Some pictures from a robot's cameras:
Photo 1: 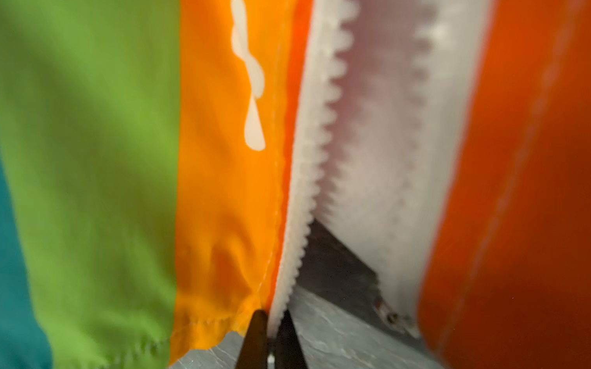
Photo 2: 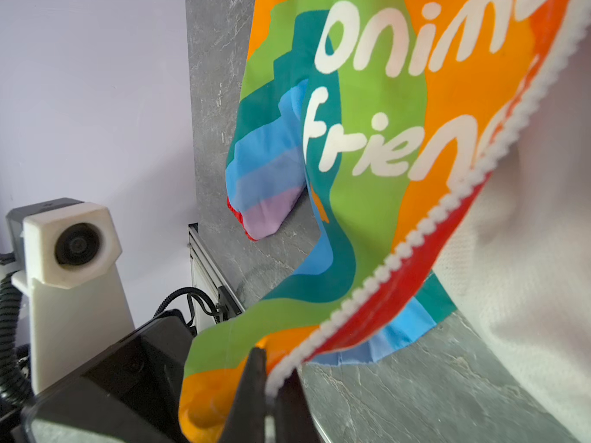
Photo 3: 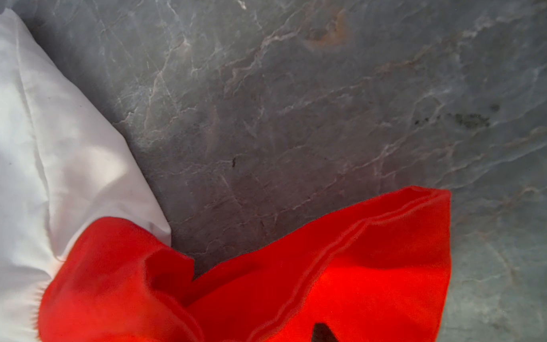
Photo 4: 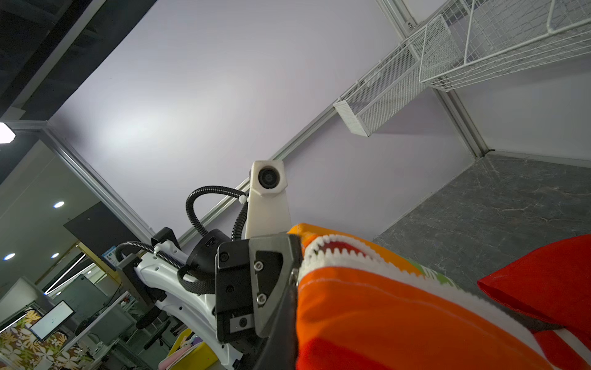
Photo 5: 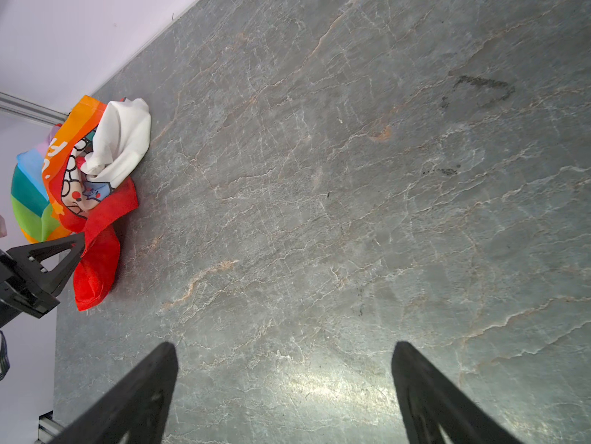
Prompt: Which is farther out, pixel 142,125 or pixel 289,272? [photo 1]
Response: pixel 289,272

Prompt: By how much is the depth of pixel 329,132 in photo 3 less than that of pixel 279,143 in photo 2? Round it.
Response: 13 centimetres

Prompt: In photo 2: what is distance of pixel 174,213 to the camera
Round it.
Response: 65 centimetres

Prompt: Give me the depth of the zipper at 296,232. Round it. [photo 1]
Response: 8 centimetres

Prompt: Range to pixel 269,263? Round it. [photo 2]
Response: 35 centimetres

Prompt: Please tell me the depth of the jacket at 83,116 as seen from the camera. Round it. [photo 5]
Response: 41 centimetres

